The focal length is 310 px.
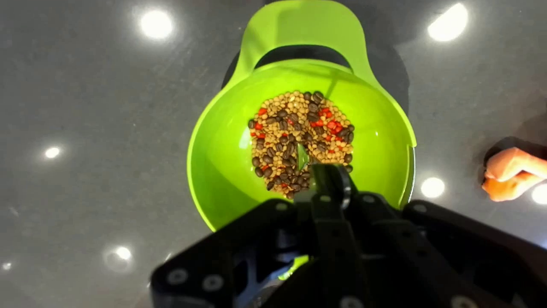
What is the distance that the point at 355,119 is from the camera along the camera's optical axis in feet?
1.017

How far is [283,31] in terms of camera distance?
0.217 m

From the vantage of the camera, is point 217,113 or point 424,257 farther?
point 217,113

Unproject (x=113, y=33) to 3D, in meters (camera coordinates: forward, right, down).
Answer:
(0.316, -0.161, -0.122)

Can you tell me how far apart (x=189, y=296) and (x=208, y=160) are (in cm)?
22.3

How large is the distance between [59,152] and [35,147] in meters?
0.030

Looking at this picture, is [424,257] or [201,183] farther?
[201,183]

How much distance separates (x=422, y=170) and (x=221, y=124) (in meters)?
0.218

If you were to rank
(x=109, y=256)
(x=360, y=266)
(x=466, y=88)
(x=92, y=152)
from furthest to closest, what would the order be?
(x=109, y=256), (x=92, y=152), (x=466, y=88), (x=360, y=266)

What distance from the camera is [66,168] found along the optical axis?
38.2cm

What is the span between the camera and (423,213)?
11.6cm

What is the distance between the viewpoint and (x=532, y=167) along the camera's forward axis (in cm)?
29.5

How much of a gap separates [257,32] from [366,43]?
124 mm

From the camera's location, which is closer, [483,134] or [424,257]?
[424,257]

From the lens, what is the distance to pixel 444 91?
0.306m

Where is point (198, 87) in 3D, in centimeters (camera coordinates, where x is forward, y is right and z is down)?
(32.8, -7.9, -7.0)

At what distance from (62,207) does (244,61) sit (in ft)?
1.100

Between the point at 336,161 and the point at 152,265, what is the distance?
291 mm

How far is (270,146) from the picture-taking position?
1.083 feet

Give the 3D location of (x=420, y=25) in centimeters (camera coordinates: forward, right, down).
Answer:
(28.7, 13.4, -11.8)

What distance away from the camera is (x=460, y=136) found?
32.0cm

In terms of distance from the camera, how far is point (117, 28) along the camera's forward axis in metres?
0.314

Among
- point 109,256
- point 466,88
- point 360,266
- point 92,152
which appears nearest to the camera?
point 360,266
